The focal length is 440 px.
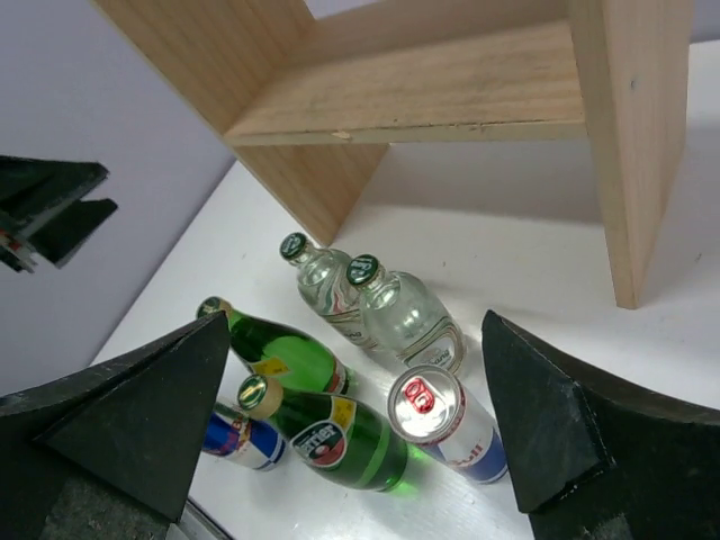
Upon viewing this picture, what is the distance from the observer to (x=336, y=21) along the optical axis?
49.8 centimetres

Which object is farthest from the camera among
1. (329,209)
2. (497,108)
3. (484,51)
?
(329,209)

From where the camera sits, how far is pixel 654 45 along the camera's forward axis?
0.874 feet

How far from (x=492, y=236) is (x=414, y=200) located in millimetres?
134

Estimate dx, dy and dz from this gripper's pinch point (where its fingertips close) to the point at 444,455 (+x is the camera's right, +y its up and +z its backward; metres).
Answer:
(0.055, -0.105, -0.141)

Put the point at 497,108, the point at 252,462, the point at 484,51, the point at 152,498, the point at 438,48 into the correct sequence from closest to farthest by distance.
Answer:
the point at 152,498 → the point at 497,108 → the point at 484,51 → the point at 438,48 → the point at 252,462

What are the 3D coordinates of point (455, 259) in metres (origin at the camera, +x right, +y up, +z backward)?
(0.097, 0.010, -0.504)

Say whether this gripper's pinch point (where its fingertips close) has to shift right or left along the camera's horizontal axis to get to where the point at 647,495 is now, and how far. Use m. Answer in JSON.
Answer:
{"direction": "right", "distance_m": 0.044}

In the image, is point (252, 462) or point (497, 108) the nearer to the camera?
point (497, 108)

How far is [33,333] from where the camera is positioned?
2.324 feet

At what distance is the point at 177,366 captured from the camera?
0.11 metres

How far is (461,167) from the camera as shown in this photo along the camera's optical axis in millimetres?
580

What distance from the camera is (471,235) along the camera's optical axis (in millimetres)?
511

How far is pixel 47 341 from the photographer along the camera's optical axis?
726mm

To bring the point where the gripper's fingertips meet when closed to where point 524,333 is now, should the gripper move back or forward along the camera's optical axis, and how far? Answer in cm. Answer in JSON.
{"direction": "back", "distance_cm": 3.1}

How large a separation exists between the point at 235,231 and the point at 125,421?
72.0 cm

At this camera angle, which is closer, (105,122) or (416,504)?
(416,504)

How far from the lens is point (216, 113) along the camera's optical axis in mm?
462

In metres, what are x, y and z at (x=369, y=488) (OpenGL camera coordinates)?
(0.000, -0.191, -0.381)

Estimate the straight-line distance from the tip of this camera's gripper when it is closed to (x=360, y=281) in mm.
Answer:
177

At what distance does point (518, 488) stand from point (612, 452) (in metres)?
0.05

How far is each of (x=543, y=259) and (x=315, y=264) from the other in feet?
0.76

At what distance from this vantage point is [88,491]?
76 mm

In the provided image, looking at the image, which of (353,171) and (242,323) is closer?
(242,323)

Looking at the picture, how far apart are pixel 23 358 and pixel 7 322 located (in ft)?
0.21

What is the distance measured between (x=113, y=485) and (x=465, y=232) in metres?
0.47

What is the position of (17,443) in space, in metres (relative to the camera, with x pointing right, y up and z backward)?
(-0.049, -0.025, -0.061)
